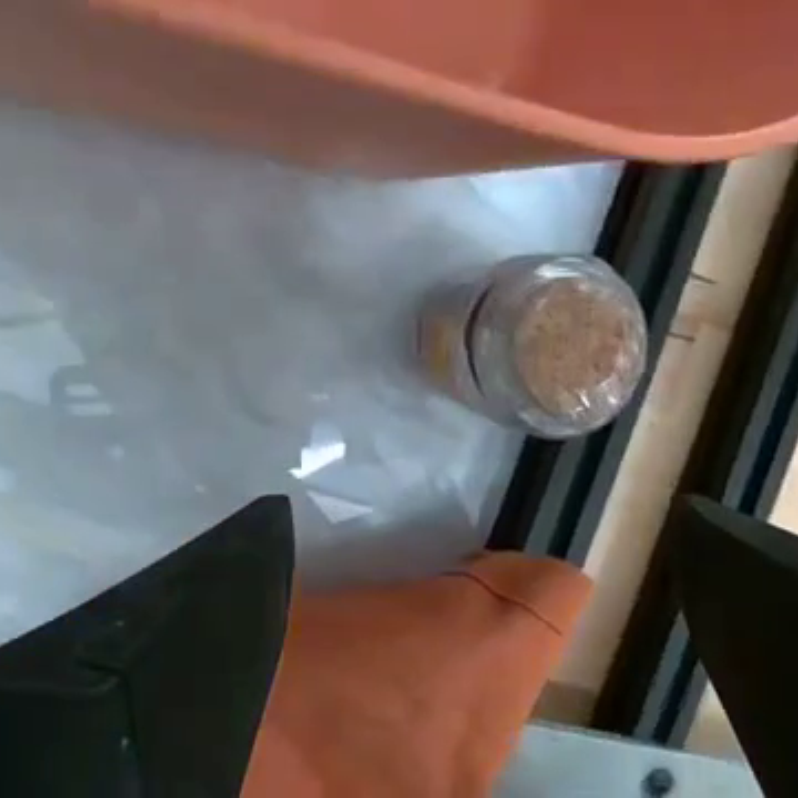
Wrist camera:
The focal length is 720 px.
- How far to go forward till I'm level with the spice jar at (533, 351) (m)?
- 0.05 m
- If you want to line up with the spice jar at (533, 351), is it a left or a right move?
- right
